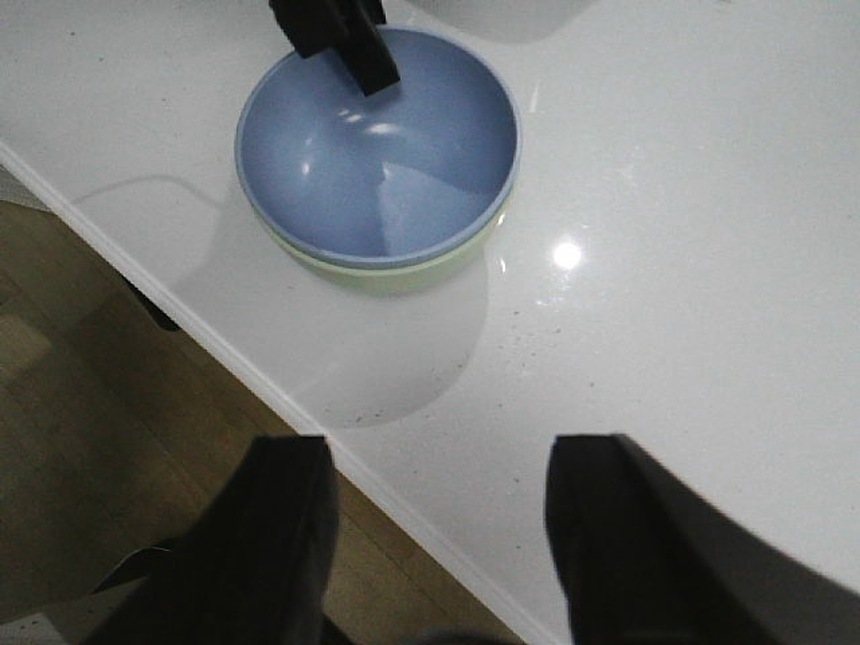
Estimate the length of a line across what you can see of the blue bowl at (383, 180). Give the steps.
Real size ≈ 13.1 cm
Opposite edges: (244, 191), (515, 112)
Size in the image = √((515 − 244)² + (191 − 112)²) = 282 px
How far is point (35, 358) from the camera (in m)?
1.19
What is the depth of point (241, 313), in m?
0.35
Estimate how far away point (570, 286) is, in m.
0.35
